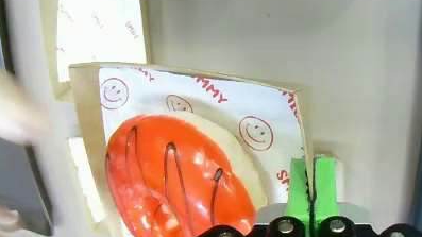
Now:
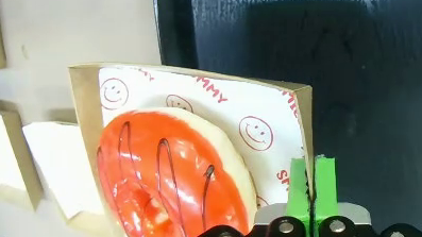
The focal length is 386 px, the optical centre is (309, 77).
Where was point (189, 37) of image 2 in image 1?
out of view
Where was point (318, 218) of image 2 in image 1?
on the gripper
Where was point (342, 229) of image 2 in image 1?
on the gripper
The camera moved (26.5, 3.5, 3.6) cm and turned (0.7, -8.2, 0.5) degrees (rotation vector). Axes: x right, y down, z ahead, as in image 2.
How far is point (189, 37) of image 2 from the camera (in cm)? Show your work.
Match in image 1: out of view, so can't triangulate
Depth by eye ≈ 29.1 cm
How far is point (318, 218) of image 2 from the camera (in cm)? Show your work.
Match in image 1: it moves with the camera, so can't triangulate
Depth by eye ≈ 11.2 cm
